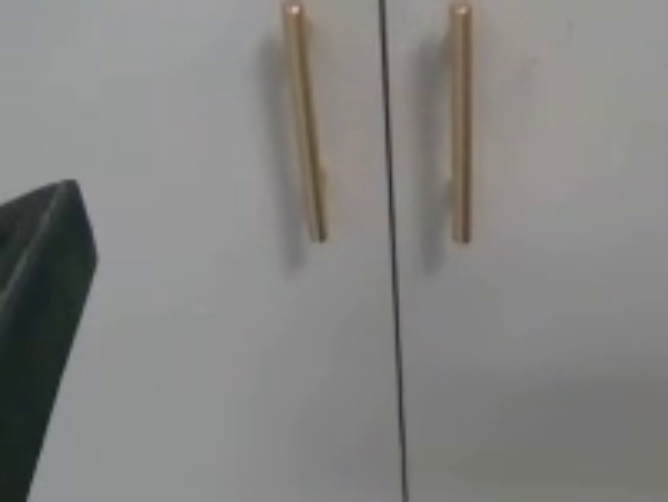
Between point (390, 58) and point (619, 483), the object deeper in the scene is point (619, 483).
Between point (104, 320) and point (254, 8), the object deeper in the scene is point (104, 320).
Between point (646, 477) and point (141, 177), the object deeper in the scene is point (646, 477).
The cabinet doors at (390, 217) has a depth from the camera of 60.5 cm.
The estimated distance from the cabinet doors at (390, 217) to point (619, 483) is 28.8 cm.
